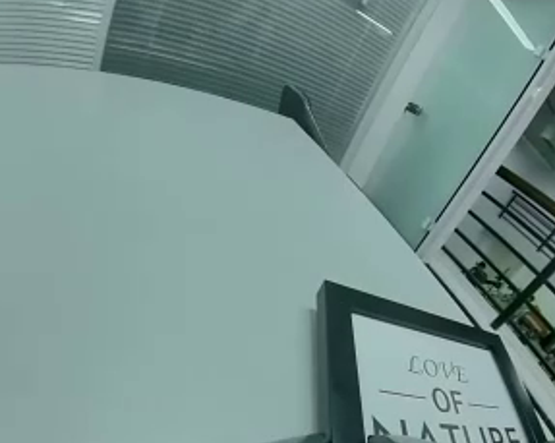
Q: Could you tell me how far apart the surface at column 523, row 320 and the surface at column 231, row 62 really are in m?
A: 2.6
Q: Which of the surface at column 468, row 43 or the surface at column 244, row 403 is the shorter distance from the camera?
A: surface at column 244, row 403
Q: What distance is the surface at column 343, row 35 from the camera at in m?
A: 1.2
Q: Say the depth of the surface at column 231, row 62. Give it in m.
A: 1.2
